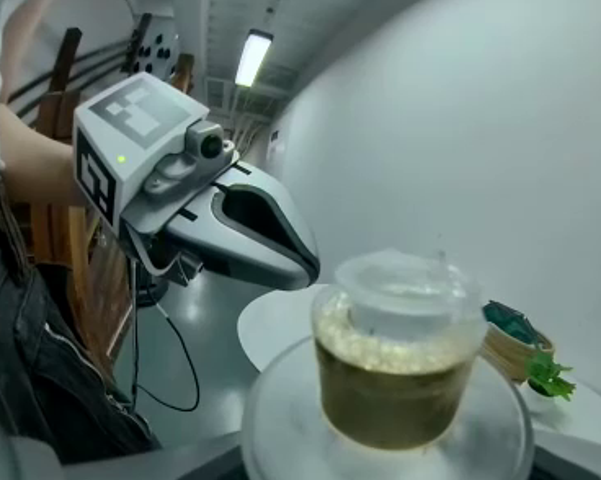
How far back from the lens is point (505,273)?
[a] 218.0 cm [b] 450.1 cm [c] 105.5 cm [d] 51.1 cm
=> [d] 51.1 cm
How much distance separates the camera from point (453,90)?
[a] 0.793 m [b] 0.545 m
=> [a] 0.793 m
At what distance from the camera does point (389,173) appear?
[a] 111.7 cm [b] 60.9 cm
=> [a] 111.7 cm
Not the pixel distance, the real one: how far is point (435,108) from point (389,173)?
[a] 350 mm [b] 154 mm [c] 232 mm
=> [a] 350 mm
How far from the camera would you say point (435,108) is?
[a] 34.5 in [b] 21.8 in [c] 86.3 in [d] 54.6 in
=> [a] 34.5 in
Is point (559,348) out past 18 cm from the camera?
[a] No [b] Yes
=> [b] Yes
